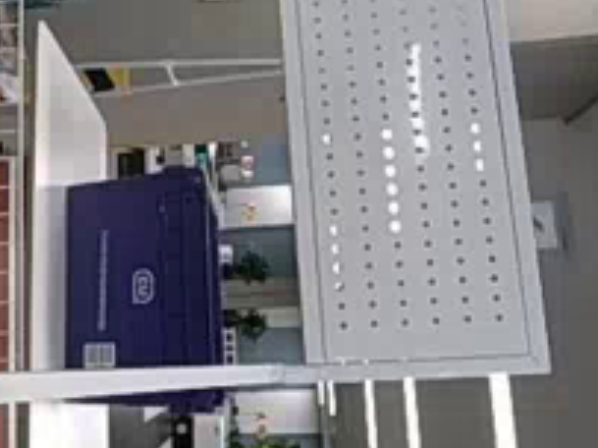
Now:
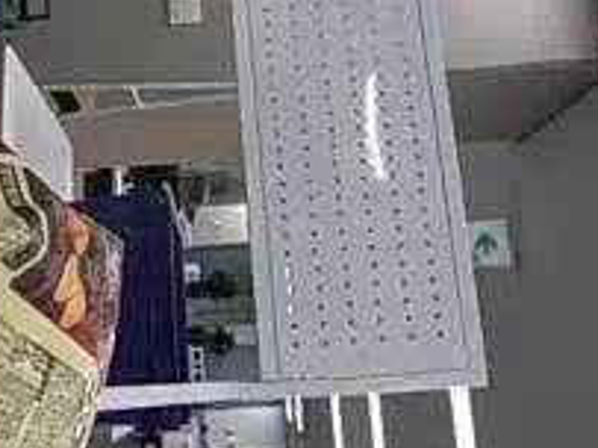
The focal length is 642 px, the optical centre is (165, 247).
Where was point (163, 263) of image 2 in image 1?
[198, 244]
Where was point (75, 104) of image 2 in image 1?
[108, 82]
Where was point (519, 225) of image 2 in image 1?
[567, 209]
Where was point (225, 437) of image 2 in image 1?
[256, 420]
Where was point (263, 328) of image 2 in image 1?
[309, 311]
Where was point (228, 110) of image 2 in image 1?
[264, 88]
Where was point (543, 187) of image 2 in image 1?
[594, 167]
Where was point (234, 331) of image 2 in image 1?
[267, 314]
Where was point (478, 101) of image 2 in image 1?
[525, 78]
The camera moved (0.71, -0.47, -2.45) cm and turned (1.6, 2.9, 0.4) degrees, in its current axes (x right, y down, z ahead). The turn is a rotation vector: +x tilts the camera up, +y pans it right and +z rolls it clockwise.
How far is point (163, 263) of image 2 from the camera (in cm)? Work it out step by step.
Match in image 1: (198, 244)
Lens distortion: small
Corrected for the turn = (198, 244) rotated by (-1.6, -2.9, -0.4) degrees = (166, 262)
Disparity in x = 166 - 163 = 3 px, too small to triangulate
Depth ≈ 140.7 cm
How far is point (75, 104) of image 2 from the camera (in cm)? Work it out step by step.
Match in image 1: (108, 82)
Lens distortion: small
Corrected for the turn = (108, 82) rotated by (-1.6, -2.9, -0.4) degrees = (74, 101)
Disparity in y = 101 - 104 = -3 px, too small to triangulate
Depth ≈ 240.9 cm
